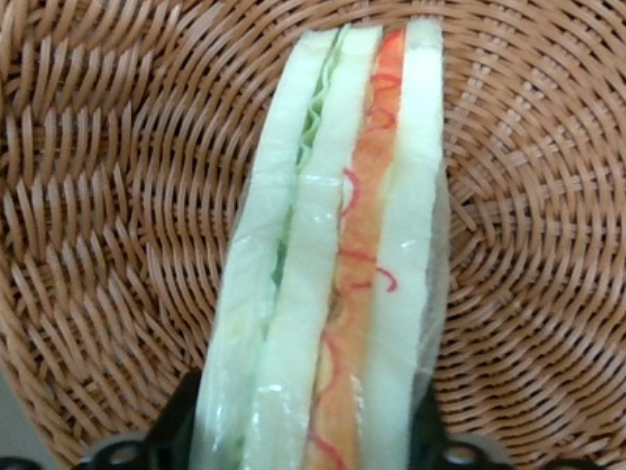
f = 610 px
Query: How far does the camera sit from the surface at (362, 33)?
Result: 18.4 centimeters
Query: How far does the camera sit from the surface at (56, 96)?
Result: 20.4 centimeters
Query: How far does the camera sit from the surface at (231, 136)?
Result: 22.1 centimeters
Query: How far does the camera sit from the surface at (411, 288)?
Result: 14.4 centimeters
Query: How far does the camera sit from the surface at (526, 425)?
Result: 22.8 centimeters
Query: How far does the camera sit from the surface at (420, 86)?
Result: 16.9 centimeters
